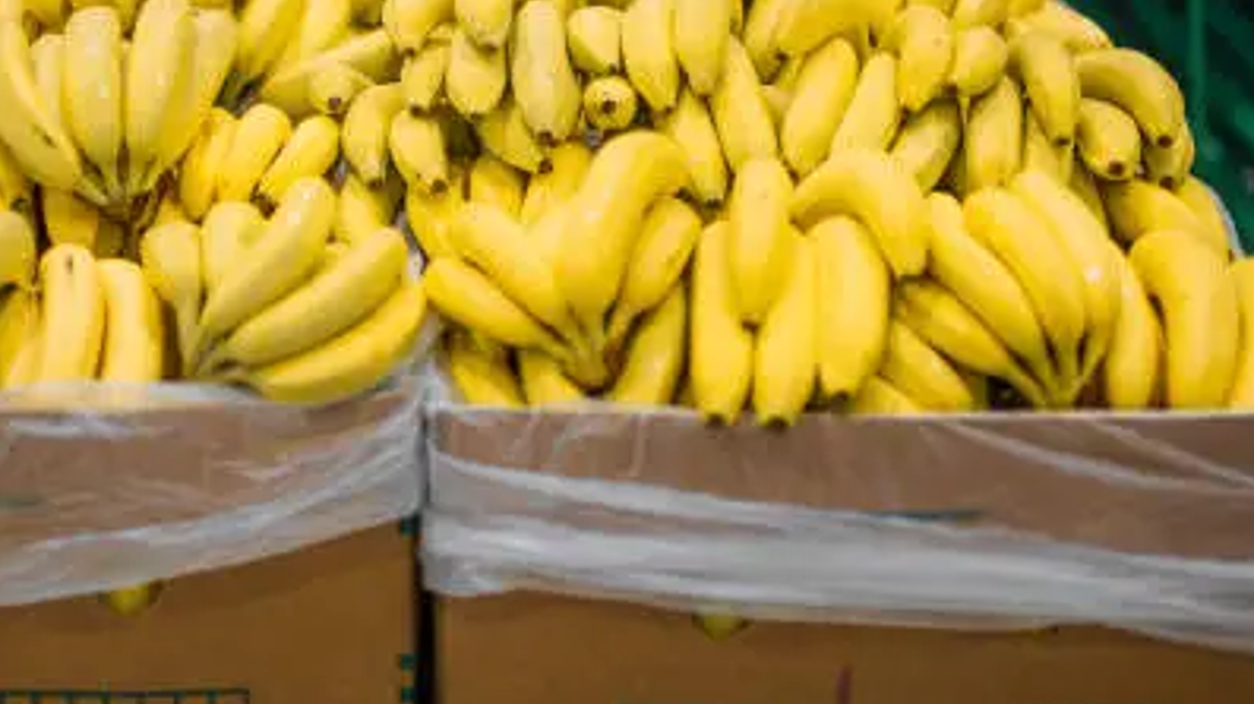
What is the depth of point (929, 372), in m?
2.03
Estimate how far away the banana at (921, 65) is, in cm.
229.1
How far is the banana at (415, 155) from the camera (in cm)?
226.0
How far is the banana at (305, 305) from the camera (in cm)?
199.7
